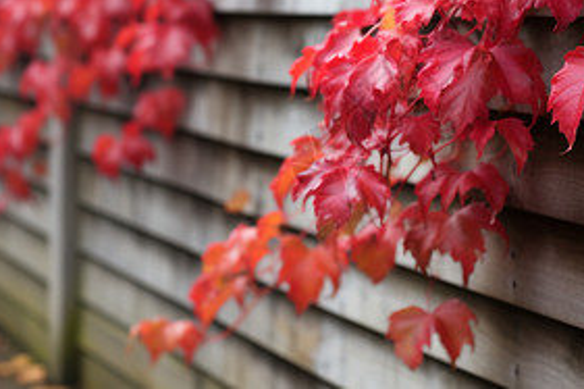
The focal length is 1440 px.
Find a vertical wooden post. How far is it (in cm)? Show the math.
Pixel: (63, 250)
Endpoints: (61, 381), (75, 111)
Span in pixels = sqrt((75 - 61)^2 + (381 - 111)^2) = 270 px
Real span ≈ 80.0 cm
Depth = focal length * real span / span in pixels = 1440 * 80.0 / 270 = 426.7 cm
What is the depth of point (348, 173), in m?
2.601
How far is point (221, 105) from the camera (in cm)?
354.4
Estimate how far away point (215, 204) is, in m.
3.595
